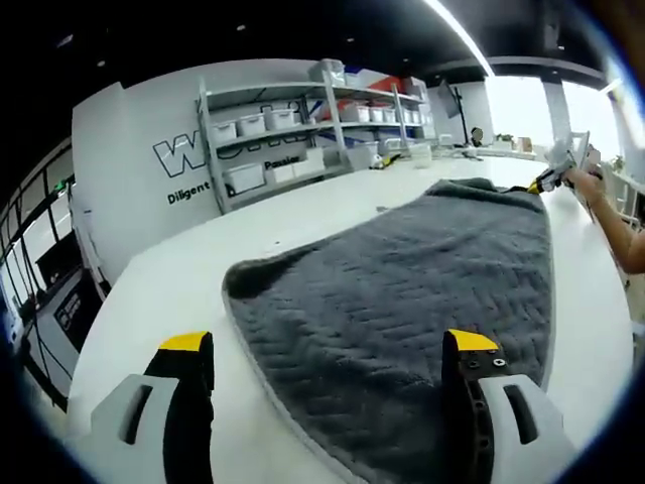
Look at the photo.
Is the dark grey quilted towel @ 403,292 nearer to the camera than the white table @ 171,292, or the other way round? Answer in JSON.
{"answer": "dark grey quilted towel"}

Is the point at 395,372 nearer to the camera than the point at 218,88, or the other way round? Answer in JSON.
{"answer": "point at 395,372"}

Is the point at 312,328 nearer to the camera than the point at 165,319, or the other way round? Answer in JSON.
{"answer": "point at 312,328"}

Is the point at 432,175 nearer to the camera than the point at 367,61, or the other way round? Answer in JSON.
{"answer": "point at 432,175"}

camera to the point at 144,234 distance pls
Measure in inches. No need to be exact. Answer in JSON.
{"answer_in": 69}

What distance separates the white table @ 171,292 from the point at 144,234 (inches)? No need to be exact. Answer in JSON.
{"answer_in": 91}

